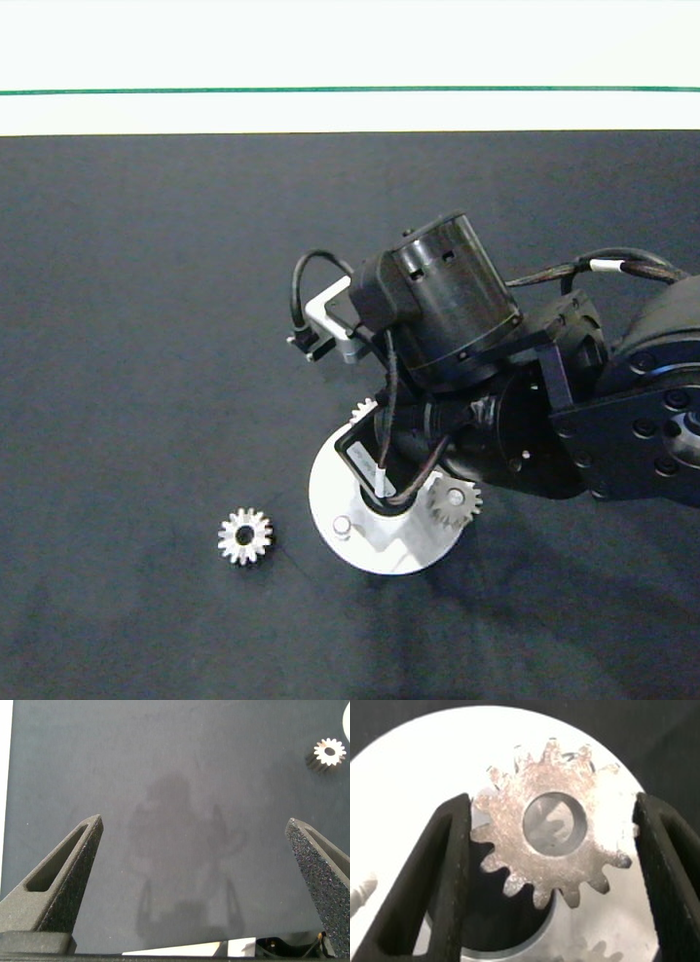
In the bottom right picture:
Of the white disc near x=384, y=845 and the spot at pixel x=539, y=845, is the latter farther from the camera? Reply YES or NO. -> NO
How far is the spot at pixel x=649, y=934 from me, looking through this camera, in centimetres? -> I'd say 18.4 cm.
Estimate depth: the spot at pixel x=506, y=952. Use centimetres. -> Looks like 18.6 cm.
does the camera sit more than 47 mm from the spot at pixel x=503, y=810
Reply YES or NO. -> YES
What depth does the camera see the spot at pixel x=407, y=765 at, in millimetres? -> About 166 mm from the camera.
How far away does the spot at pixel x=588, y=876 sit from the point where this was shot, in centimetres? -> Maybe 11.6 cm.
